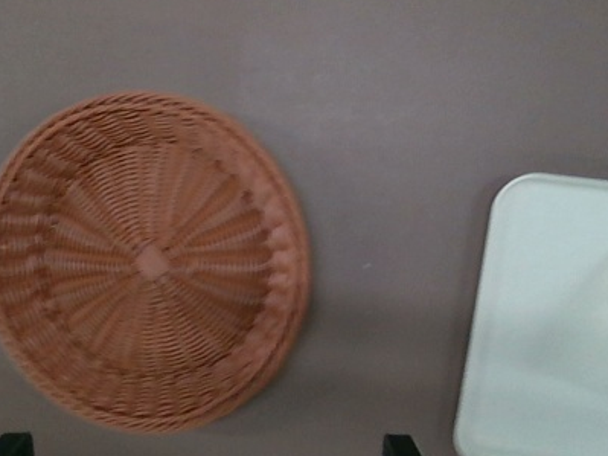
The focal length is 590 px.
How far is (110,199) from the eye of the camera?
1.746 ft

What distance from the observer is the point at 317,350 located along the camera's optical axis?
21.38 inches

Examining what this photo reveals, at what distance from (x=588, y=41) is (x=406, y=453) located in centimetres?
47.9

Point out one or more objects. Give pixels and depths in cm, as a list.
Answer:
- tray [556, 351]: 52.8 cm

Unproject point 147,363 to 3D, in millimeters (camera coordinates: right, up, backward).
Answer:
(-148, -127, -540)

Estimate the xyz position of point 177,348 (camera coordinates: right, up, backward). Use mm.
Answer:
(-118, -112, -536)

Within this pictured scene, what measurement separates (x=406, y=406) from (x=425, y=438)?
1.38 inches

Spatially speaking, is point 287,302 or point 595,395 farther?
point 595,395

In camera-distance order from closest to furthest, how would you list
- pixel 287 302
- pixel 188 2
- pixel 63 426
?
pixel 287 302 < pixel 188 2 < pixel 63 426

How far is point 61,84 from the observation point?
21.26 inches

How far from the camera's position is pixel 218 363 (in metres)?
0.530

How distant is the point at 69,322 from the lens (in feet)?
1.774

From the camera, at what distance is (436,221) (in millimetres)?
529

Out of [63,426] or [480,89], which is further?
[63,426]

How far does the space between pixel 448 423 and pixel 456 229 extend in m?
0.177

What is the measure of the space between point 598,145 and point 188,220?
1.166 feet

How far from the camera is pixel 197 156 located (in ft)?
1.719

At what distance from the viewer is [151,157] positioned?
52.7 centimetres
